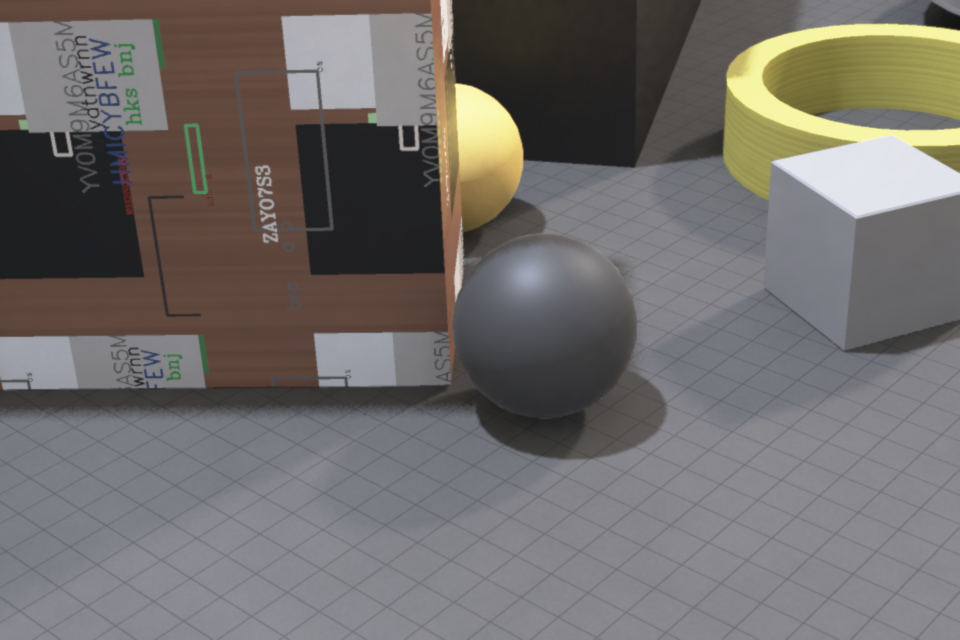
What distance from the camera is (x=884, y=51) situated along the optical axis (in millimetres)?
478

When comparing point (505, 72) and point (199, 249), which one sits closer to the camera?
point (199, 249)

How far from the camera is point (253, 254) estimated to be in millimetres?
337

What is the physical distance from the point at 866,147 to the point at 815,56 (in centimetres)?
10.8

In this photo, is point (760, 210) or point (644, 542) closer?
point (644, 542)

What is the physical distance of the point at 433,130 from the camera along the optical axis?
32.1 cm

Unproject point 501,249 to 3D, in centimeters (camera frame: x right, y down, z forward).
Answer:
(0.5, -1.5, 32.8)

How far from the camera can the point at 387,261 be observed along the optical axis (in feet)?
1.10

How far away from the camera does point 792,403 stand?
1.120 ft

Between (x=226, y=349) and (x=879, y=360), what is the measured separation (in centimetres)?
14.9

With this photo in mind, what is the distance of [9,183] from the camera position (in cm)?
33.1

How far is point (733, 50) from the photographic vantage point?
0.54 meters

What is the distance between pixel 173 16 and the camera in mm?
311

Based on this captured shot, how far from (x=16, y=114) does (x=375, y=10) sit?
79mm

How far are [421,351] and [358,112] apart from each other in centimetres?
5.8

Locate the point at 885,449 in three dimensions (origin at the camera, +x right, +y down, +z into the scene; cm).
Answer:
(8.5, 2.7, 32.5)

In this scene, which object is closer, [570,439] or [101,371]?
[570,439]
